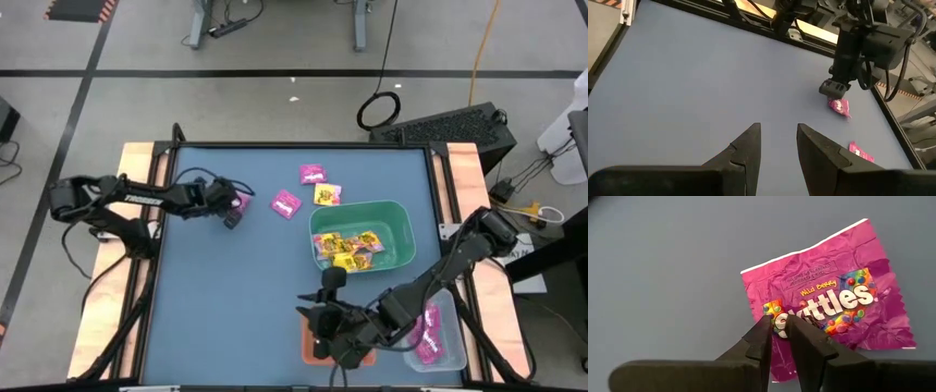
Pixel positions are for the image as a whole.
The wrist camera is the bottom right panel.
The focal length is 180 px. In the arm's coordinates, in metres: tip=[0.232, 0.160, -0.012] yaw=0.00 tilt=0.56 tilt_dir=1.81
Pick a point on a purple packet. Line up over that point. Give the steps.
Purple packet: pixel (828, 313)
Where the gripper would land: (779, 326)
Gap right in the image ≈ 0.027 m
Gap up in the image ≈ 0.006 m
Image right, in the arm's axes = (cos(yaw), sin(yaw)) = (cos(0.00), sin(0.00)) = (1.000, 0.000)
Image up, in the arm's axes = (-sin(yaw), cos(yaw)) = (0.000, 1.000)
Move = gap right × image right + gap up × image up = 0.027 × (1.000, 0.000) + 0.006 × (0.000, 1.000) = (0.027, 0.006) m
New position = tip + move = (0.232, 0.160) + (0.027, 0.006) = (0.259, 0.166) m
Length of the move = √(0.027² + 0.006²) = 0.028 m
Lined up to begin with (within 0.02 m)? 0.028 ≥ 0.02, so no
